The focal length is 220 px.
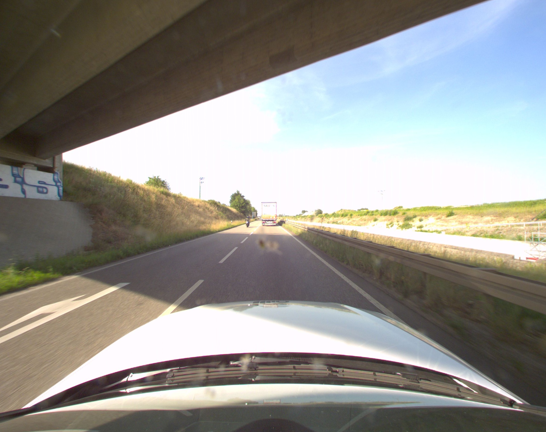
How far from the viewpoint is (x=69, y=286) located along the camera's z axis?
508cm

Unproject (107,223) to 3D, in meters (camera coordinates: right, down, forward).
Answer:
(-10.35, 0.46, 13.80)

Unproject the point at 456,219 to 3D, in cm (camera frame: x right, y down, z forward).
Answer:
(4921, 101, 6163)

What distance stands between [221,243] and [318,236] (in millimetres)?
5786

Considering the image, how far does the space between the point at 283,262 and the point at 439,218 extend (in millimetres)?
77202

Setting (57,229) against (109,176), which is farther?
(109,176)

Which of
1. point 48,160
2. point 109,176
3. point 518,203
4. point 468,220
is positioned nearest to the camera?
point 48,160

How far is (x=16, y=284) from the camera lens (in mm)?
4967

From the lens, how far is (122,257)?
8.61 m

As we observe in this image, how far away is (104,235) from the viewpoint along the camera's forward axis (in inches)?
493

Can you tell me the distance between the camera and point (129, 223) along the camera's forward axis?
1589cm

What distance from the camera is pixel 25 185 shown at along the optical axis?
12.7 meters

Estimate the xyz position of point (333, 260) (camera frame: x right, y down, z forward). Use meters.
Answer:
(2.09, 1.54, 7.88)

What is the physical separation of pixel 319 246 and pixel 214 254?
5.07m

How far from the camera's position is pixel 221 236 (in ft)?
62.7

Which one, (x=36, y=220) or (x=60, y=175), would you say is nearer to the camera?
(x=36, y=220)

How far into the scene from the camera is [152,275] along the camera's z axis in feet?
19.7

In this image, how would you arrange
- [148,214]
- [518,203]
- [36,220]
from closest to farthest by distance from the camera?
1. [36,220]
2. [148,214]
3. [518,203]

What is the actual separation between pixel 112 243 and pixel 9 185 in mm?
6275

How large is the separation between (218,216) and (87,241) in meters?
34.7

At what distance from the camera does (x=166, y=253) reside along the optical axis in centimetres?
982

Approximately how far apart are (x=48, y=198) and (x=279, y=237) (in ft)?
50.3

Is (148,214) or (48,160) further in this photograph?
(148,214)
